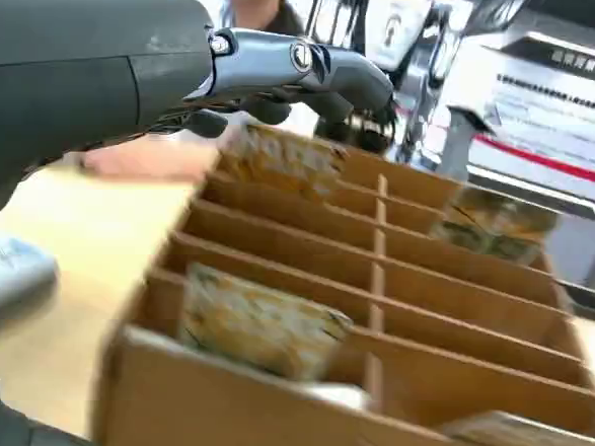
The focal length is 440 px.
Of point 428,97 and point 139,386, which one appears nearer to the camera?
point 139,386

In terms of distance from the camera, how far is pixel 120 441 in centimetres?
16.4

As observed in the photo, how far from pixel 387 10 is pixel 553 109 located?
410.5 cm

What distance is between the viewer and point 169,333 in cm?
17.7

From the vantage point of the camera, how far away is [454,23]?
187.0 cm

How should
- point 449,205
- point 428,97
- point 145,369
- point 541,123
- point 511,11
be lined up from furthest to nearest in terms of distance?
point 541,123 → point 511,11 → point 428,97 → point 449,205 → point 145,369

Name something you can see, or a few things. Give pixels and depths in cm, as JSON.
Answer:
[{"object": "patterned card", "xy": [258, 322], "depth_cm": 15.0}, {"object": "box", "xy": [248, 415], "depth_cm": 15.5}]

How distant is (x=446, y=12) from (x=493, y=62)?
3648 millimetres

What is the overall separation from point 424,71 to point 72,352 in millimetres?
1979

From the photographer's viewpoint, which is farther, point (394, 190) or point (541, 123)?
point (541, 123)

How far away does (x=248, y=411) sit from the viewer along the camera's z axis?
6.09 inches

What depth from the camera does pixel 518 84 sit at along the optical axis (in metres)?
4.976

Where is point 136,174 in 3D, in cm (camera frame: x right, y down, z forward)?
(-19.8, -5.9, 52.4)

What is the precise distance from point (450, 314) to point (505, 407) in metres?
0.050

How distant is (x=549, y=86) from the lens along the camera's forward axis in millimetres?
4930

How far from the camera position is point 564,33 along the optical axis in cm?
474.7

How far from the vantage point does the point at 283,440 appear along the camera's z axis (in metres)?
0.157

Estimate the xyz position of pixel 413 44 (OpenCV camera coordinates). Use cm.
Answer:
(47.2, -73.5, 180.0)
